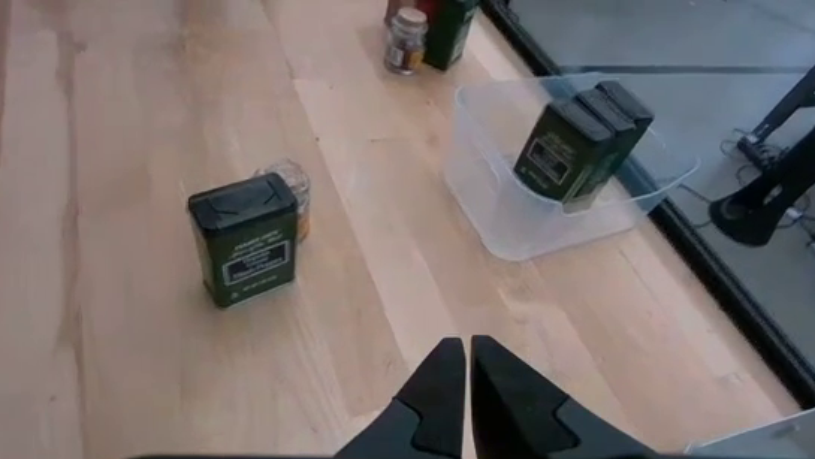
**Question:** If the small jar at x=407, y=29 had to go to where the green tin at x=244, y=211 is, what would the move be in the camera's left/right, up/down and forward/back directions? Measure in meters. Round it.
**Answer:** left by 0.09, down by 0.22, back by 0.23

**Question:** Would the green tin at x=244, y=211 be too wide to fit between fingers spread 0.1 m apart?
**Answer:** no

